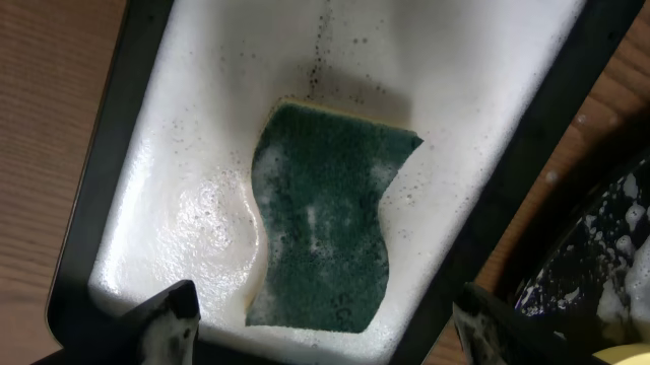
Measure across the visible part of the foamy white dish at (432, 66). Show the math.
Actual span ≈ 18.3 cm
Opposite edges: (145, 98), (477, 195)
Span in the image = sqrt((477 - 145)^2 + (195 - 98)^2) = 346 px
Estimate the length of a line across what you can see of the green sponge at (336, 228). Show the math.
Actual span ≈ 6.4 cm
Opposite edges: (260, 210), (383, 240)
Span in the image = sqrt((383 - 260)^2 + (240 - 210)^2) = 127 px
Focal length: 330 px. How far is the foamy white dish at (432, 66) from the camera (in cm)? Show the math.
Distance = focal length * actual span / span in the image = 330 * 18.3 / 346 = 17.5 cm
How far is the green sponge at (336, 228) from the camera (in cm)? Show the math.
Distance = focal length * actual span / span in the image = 330 * 6.4 / 127 = 16.6 cm
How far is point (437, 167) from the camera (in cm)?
18.3
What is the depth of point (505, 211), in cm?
17.4
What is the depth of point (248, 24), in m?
0.15
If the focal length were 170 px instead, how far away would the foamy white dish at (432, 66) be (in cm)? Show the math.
Distance = focal length * actual span / span in the image = 170 * 18.3 / 346 = 9.0 cm
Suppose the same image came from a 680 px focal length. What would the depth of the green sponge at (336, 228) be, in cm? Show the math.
Distance = focal length * actual span / span in the image = 680 * 6.4 / 127 = 34.3 cm
